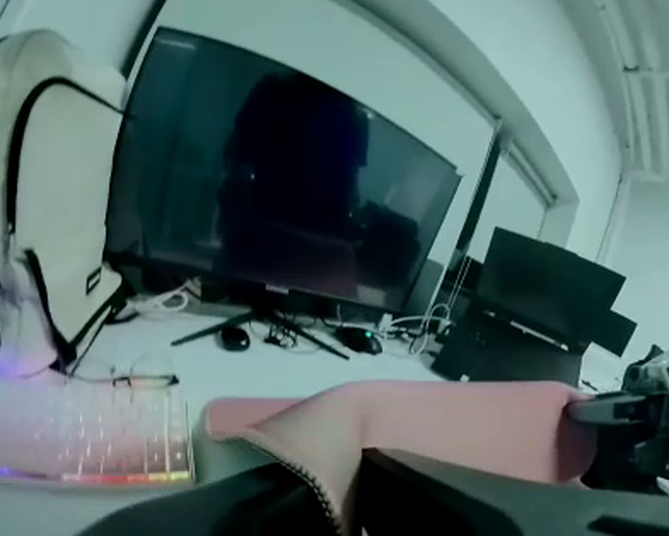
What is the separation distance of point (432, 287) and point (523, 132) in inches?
38.17

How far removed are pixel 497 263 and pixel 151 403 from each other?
0.783m

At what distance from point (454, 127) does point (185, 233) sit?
1041 mm

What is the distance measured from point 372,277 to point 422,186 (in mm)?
215

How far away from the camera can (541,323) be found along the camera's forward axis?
1.883 feet

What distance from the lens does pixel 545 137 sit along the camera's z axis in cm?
99.4

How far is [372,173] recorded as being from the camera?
1.562 feet

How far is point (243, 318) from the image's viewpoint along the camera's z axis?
0.521 metres

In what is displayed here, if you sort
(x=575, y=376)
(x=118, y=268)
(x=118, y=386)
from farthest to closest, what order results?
(x=575, y=376)
(x=118, y=268)
(x=118, y=386)

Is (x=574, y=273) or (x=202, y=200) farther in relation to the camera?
(x=574, y=273)

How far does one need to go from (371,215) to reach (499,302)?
466mm

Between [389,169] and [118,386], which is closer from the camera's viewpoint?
[118,386]

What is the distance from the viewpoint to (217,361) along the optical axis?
37.5 centimetres

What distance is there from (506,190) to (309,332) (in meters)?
1.308

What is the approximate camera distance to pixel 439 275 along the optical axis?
0.817 metres

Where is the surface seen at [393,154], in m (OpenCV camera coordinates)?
(0.108, -0.217, 0.478)

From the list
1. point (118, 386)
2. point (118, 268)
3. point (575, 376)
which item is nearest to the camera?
point (118, 386)

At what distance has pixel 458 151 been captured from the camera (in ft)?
3.250

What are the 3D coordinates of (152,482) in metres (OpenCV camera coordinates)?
(-0.155, 0.165, 0.141)

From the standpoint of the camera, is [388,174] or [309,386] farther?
[388,174]

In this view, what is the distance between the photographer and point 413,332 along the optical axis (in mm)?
764

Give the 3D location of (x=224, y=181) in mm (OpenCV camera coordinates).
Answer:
(-170, -138, 393)

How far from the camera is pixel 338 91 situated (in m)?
0.411
